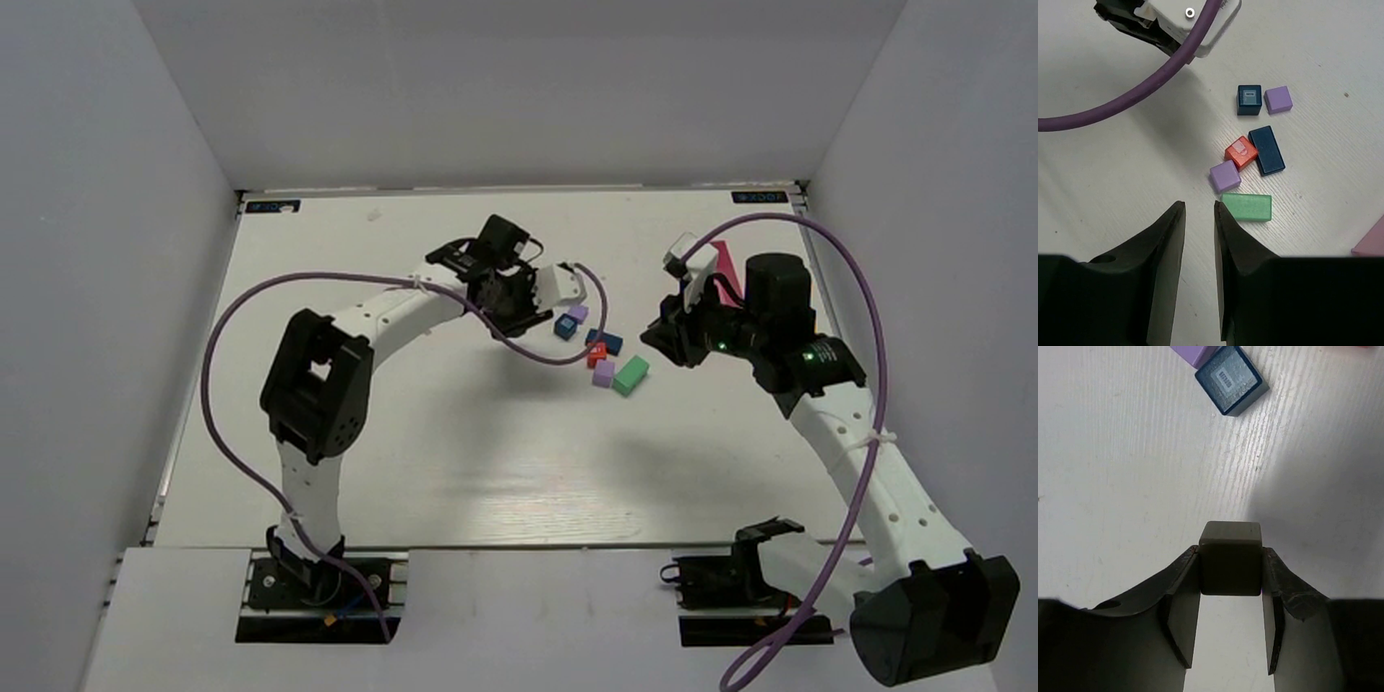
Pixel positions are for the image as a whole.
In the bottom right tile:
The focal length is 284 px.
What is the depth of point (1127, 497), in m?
0.231
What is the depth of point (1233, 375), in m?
0.157
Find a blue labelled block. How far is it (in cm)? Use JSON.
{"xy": [1231, 378], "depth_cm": 15.7}
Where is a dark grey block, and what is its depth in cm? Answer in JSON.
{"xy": [1230, 538], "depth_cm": 13.0}
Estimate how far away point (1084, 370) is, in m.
0.205
